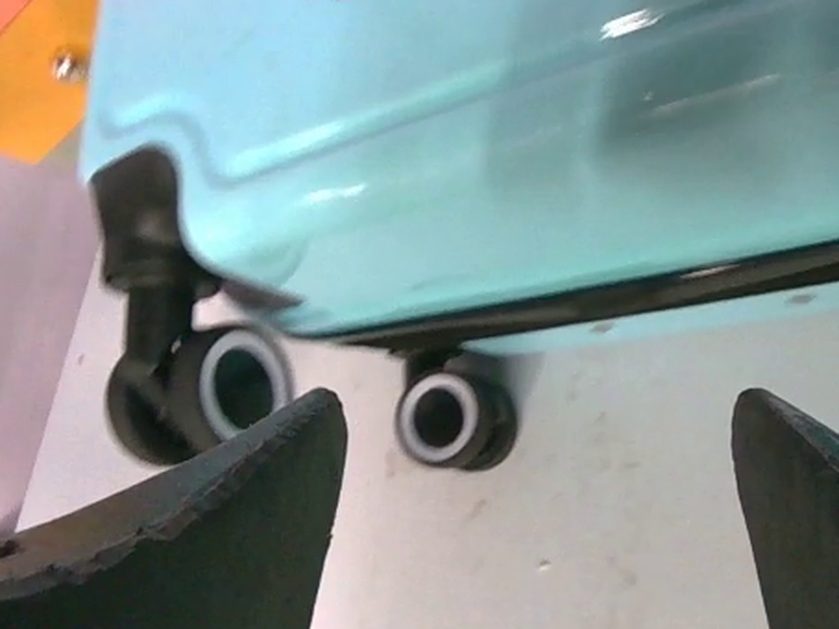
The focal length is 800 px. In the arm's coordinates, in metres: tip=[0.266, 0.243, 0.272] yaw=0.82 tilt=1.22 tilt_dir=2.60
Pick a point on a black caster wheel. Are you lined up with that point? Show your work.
Black caster wheel: pixel (453, 409)
Spot straight below the gripper: (832, 484)
Error right in the image ~ -0.187 m
Error up in the image ~ 0.046 m
Image right, in the arm's axes = (cos(yaw), sin(yaw)) = (cos(0.82), sin(0.82)) = (0.682, 0.731)
Image up, in the arm's axes = (-sin(yaw), cos(yaw)) = (-0.731, 0.682)
Move = error right * image right + error up * image up = -0.187 * (0.682, 0.731) + 0.046 * (-0.731, 0.682) = (-0.161, -0.105) m
Target = tip + move = (0.266, 0.243) + (-0.161, -0.105) = (0.105, 0.138) m
Length of the move = sqrt((-0.161)**2 + (-0.105)**2) = 0.192 m
Lined up (within 0.02 m)? 0.192 >= 0.02, so no
